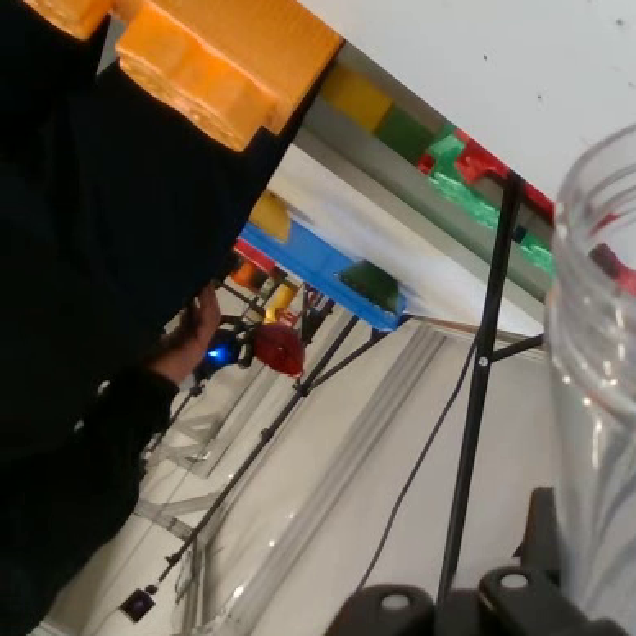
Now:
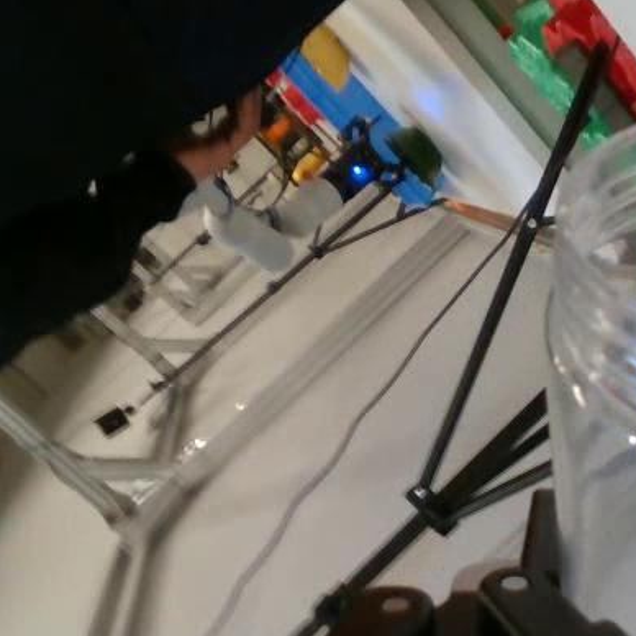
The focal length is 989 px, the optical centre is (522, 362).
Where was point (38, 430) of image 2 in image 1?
[67, 632]
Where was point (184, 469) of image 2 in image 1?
out of view
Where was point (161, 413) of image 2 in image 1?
[185, 580]
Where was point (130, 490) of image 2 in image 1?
out of view
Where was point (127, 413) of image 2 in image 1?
[149, 593]
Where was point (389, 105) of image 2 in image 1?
[336, 244]
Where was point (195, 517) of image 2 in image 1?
out of view
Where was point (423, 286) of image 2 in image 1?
[413, 399]
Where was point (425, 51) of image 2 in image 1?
[351, 200]
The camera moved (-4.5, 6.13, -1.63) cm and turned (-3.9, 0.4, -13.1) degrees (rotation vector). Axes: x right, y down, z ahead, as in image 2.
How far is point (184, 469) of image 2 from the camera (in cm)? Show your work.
Match in image 1: out of view, so can't triangulate
Estimated depth ≈ 306.9 cm
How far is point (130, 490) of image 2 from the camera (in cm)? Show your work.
Match in image 1: out of view, so can't triangulate
Estimated depth ≈ 318.1 cm
